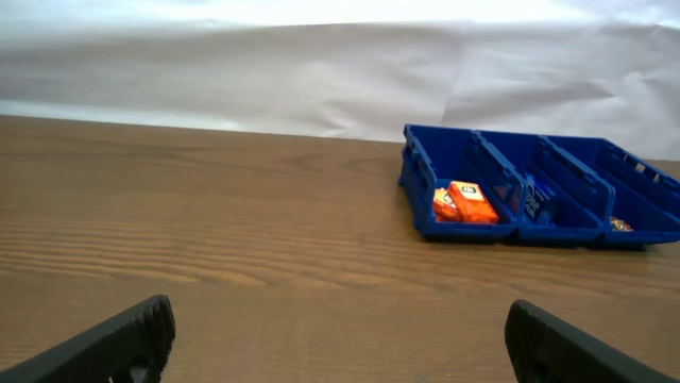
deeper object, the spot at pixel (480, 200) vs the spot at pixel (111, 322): spot at pixel (480, 200)
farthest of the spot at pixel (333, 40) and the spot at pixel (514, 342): spot at pixel (333, 40)
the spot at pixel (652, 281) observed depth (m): 0.365
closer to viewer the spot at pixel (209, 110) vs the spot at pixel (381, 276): spot at pixel (381, 276)
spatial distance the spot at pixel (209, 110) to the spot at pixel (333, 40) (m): 0.233
